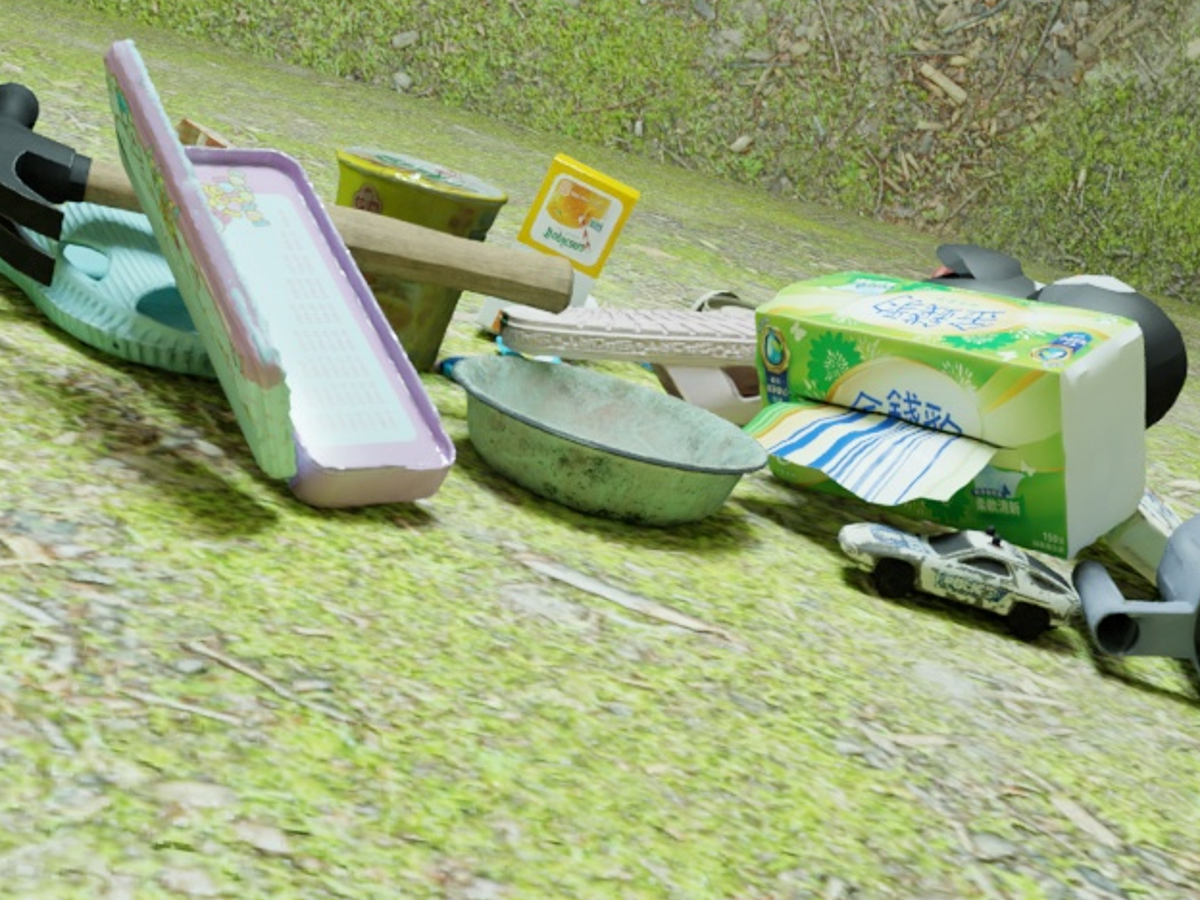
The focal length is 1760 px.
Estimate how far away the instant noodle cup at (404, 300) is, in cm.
99.2
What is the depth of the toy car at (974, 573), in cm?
81.7
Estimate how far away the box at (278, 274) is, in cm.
74.5
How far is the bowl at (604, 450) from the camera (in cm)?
85.0
